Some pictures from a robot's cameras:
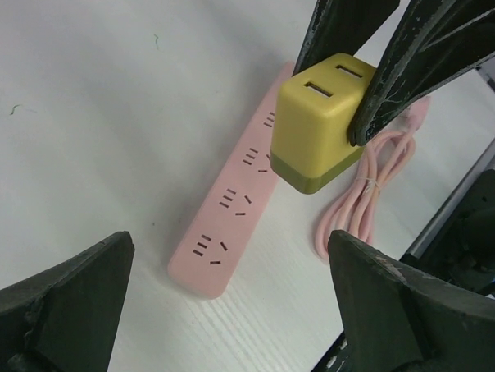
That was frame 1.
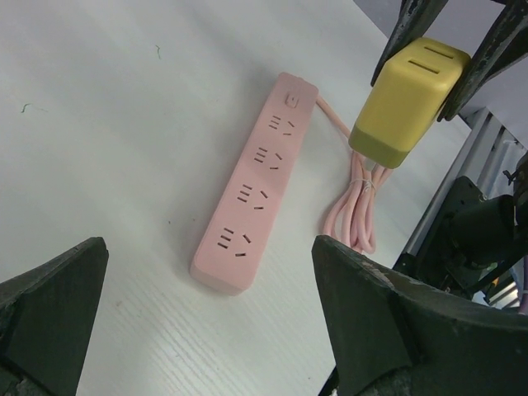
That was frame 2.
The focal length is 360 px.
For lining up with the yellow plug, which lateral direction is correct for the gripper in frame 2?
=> Right.
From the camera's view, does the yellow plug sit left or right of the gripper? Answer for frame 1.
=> Right.
